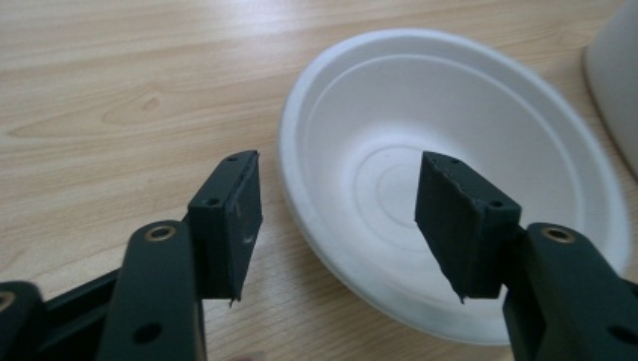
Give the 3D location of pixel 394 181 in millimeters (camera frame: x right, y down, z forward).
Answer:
(38, 0, 165)

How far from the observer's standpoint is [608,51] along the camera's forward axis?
0.206m

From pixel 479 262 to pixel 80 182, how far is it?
161 millimetres

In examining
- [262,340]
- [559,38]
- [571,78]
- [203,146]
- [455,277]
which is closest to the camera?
[455,277]

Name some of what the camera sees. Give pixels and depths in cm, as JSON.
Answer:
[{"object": "white disposable bowl", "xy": [476, 128], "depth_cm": 16.8}]

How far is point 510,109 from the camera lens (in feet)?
0.511

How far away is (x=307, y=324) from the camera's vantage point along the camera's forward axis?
0.131 metres

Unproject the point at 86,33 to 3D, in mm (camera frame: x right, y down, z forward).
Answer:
(-132, -84, 184)

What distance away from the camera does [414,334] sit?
13.4 centimetres

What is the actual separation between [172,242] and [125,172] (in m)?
0.101

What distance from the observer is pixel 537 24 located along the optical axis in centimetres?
24.8

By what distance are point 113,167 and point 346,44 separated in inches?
4.73

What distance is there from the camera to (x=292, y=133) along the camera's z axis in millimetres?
119

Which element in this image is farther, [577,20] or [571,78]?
[577,20]

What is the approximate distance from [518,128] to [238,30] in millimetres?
167

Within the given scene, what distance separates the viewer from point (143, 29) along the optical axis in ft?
0.628

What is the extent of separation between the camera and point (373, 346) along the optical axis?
0.130 m

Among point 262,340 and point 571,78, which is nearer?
point 262,340
